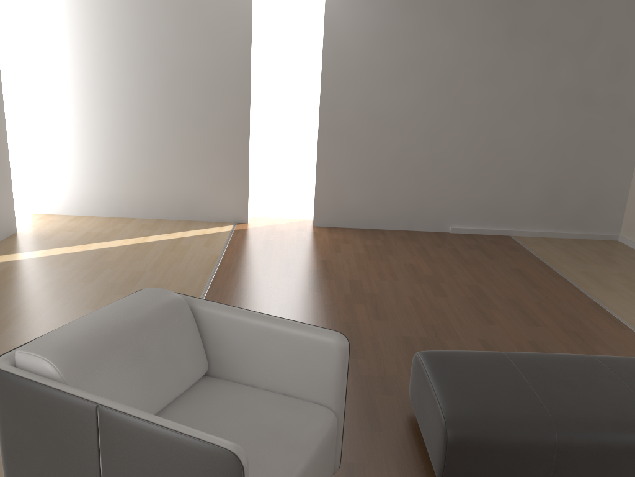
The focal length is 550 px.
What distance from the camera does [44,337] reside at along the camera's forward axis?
175cm

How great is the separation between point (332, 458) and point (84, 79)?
4816mm

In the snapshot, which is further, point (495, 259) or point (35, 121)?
point (35, 121)

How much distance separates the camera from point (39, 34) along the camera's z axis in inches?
210

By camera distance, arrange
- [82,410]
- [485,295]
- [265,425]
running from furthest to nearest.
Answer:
1. [485,295]
2. [265,425]
3. [82,410]

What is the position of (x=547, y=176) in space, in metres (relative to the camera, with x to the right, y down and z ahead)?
(2.46, -0.66, 5.88)

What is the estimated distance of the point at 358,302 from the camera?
3989 mm

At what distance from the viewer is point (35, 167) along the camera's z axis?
18.7 feet

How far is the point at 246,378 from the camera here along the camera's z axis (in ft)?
7.11

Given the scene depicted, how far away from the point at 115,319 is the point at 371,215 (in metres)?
4.28

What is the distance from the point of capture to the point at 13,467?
5.61 ft

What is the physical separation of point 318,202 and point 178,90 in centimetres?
183

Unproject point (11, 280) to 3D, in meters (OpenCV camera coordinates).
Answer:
(-2.24, 0.31, 4.02)

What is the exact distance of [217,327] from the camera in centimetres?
216

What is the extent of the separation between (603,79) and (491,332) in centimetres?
348

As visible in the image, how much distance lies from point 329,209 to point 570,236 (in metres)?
2.68

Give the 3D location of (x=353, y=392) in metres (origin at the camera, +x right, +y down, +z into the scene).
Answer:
(0.18, 0.79, 2.83)

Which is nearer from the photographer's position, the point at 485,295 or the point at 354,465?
the point at 354,465

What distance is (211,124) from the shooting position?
18.5ft

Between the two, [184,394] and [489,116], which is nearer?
[184,394]

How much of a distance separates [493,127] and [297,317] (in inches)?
130

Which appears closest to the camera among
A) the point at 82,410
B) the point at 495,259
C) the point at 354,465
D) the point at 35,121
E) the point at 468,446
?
the point at 82,410

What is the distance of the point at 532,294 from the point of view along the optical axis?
14.2 feet
